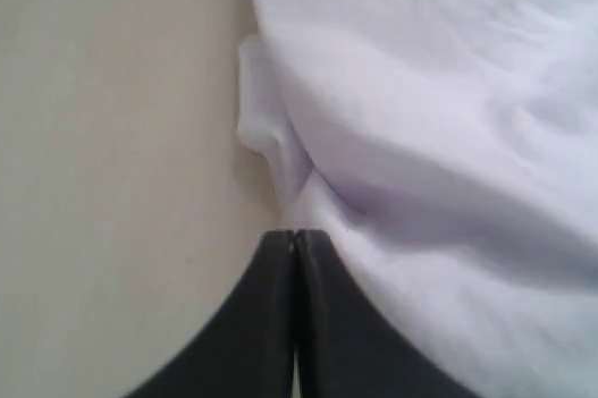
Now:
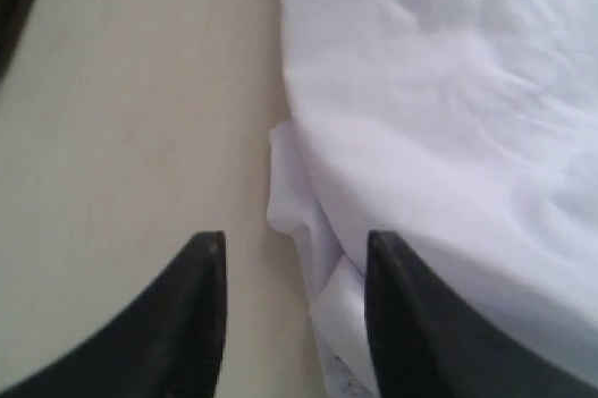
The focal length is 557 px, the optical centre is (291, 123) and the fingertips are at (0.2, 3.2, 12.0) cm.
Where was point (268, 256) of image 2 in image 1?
[239, 169]
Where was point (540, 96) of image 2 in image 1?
[517, 3]
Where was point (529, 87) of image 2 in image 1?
out of view
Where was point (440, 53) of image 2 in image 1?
out of view
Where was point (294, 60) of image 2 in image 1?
out of view
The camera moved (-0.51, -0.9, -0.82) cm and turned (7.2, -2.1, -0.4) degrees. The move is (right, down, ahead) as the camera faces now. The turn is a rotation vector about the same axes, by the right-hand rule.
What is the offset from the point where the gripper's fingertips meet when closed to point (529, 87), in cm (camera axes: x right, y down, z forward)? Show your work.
In image 1: out of view, so can't triangulate
Depth ≈ 27.5 cm
Right of the camera ≈ 11.6 cm
Down from the camera ≈ -1.7 cm
From the fingertips = (right, down, depth) - fingertips = (11.6, -1.7, 27.5) - (0.2, 3.2, 12.0) = (11.4, -4.9, 15.5) cm
Between the fingers? no
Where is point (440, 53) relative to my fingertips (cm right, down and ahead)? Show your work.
In image 1: out of view, so can't triangulate
Depth ≈ 28.0 cm
Right of the camera = (x - centre x) · depth / focal length = (440 - 291) · 28.0 / 557 = 7.5 cm
Down from the camera = (y - centre y) · depth / focal length = (53 - 123) · 28.0 / 557 = -3.5 cm
From the fingertips = (right, down, depth) - fingertips = (7.5, -3.5, 28.0) - (0.2, 3.2, 12.0) = (7.3, -6.7, 16.0) cm
Between the fingers? no
